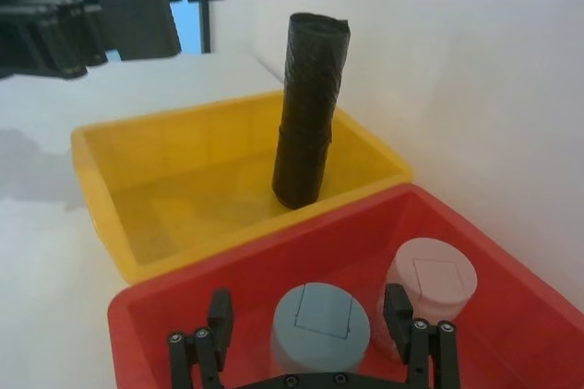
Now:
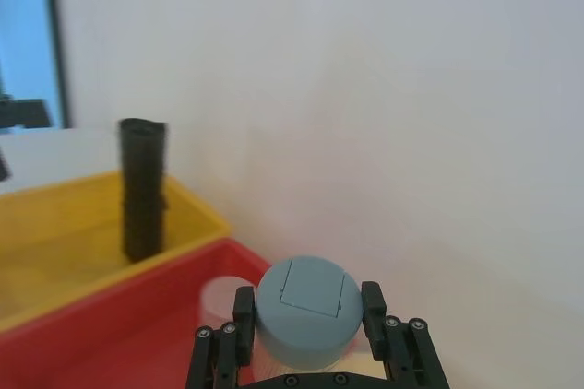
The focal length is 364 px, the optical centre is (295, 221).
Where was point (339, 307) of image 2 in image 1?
moved
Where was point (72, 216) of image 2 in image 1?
[219, 145]
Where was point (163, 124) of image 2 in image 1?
[345, 23]
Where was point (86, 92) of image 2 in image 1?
[227, 10]
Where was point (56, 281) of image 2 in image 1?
[204, 219]
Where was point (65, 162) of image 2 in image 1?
[208, 87]
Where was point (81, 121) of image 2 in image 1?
[221, 45]
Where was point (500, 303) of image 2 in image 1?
out of view
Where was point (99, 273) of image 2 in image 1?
[247, 214]
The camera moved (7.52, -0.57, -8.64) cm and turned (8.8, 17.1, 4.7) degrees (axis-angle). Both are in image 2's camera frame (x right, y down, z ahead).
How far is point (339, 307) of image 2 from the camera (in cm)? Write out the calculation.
Same point in image 1: it moved, so can't triangulate
Estimated depth: about 16.5 cm
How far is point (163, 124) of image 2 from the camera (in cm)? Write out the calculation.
Same point in image 1: (345, 23)
Lens distortion: small
Corrected for the turn = (345, 23) rotated by (-8.8, -17.1, -4.7) degrees = (222, 90)
Parallax in x = 222 - 163 = 59 px
Pixels from centre = 222 - 295 = -73 px
Depth = (focal length * move right - pixels from centre * move ahead) / parallax = (364 * 7.52 - (-73) * (-8.64)) / 59 = (2737.28 - 630.72) / 59 = 2106.56 / 59 = 35.7 cm
